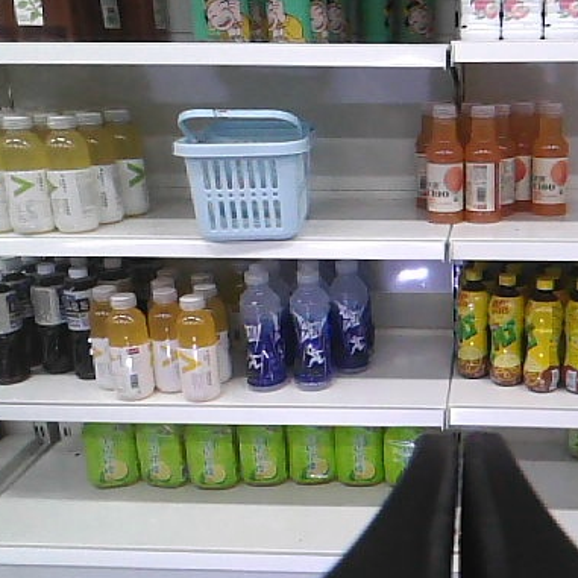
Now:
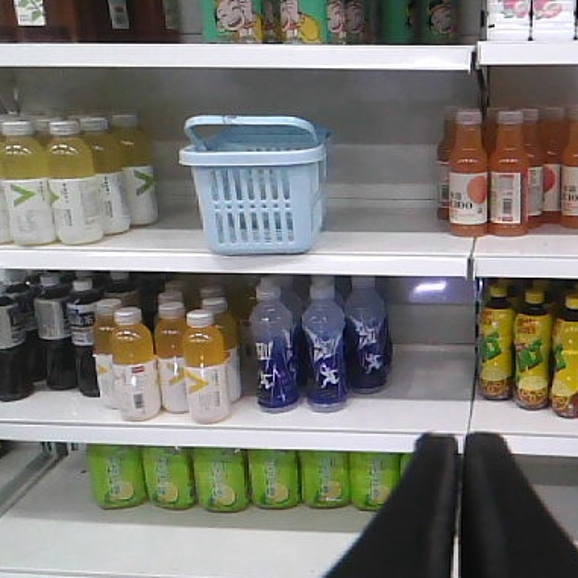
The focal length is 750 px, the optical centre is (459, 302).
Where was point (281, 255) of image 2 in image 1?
[269, 241]
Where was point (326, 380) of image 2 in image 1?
[313, 359]
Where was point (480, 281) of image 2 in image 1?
[456, 265]
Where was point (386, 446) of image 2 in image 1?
[369, 421]
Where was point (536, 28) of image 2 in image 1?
[506, 28]
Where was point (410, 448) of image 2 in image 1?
[393, 425]
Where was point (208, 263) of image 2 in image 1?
[200, 249]
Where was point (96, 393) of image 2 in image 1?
[91, 376]
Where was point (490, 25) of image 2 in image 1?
[463, 25]
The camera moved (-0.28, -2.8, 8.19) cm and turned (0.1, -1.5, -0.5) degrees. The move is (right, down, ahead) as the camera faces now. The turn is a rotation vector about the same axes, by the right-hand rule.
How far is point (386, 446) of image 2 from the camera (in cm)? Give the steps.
In image 1: (369, 421)
Lens distortion: small
Without the rotation = (369, 421) rotated by (-0.1, 1.5, 0.5) degrees = (388, 421)
Disparity in y = 421 - 446 = -25 px
Pixels from centre = 421 - 302 = 119 px
Depth = (focal length * move down - pixels from centre * move ahead) / disparity = (750 * (-2.8) - 119 * 8.19) / (-25) = (-2100 - 974.61) / (-25) = -3074.61 / (-25) = 123.0 cm
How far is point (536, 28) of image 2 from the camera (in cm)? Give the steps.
In image 1: (506, 28)
Lens distortion: small
Without the rotation = (506, 28) rotated by (-0.1, 1.5, 0.5) degrees = (528, 29)
Disparity in x = 528 - 536 = -8 px, too small to triangulate
Depth: about 108.1 cm
